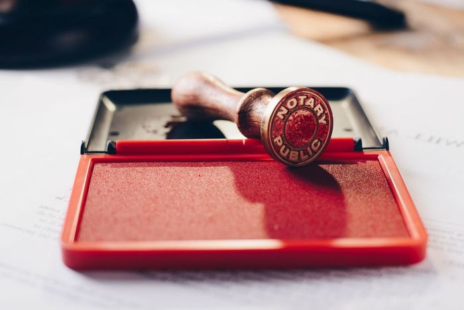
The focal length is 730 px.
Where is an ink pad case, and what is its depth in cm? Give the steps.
Position in the image: (233, 193)
Endpoints: (74, 185), (413, 206)
Apparent span = √((413 − 74)² + (206 − 185)²) = 340 px
Real span ≈ 10.4 cm
Depth = focal length × real span / apparent span = 730 × 10.4 / 340 = 22.3 cm
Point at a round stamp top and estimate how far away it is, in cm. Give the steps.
Position in the image: (297, 126)
Endpoints: (284, 163), (309, 88)
Apparent span = √((309 − 284)² + (163 − 88)²) = 79 px
Real span ≈ 2.5 cm
Depth = focal length × real span / apparent span = 730 × 2.5 / 79 = 23.1 cm
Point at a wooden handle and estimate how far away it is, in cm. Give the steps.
Position in the image: (220, 103)
Endpoints: (172, 88), (262, 114)
Apparent span = √((262 − 172)² + (114 − 88)²) = 94 px
Real span ≈ 3.4 cm
Depth = focal length × real span / apparent span = 730 × 3.4 / 94 = 26.4 cm
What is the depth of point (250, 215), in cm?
21.4
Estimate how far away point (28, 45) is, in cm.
32.7
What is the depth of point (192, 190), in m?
0.225
